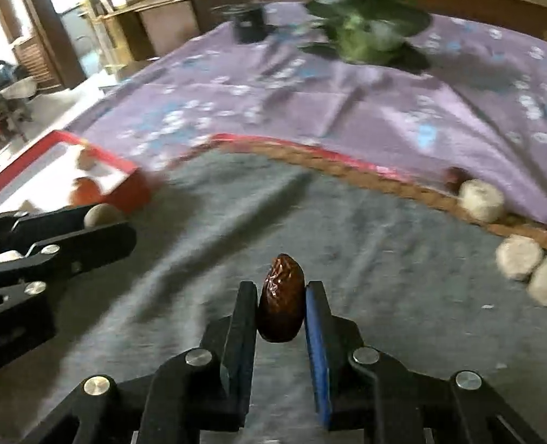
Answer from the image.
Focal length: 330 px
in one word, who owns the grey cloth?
unknown
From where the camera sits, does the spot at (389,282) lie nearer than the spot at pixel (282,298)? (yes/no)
No
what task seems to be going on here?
picking up a small object
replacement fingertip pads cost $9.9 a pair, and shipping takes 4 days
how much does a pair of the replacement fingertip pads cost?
$9.9 a pair
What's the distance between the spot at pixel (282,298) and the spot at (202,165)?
approx 189 mm
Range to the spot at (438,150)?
236 mm or so.
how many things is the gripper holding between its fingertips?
just one
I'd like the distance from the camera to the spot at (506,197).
Around 195 mm.
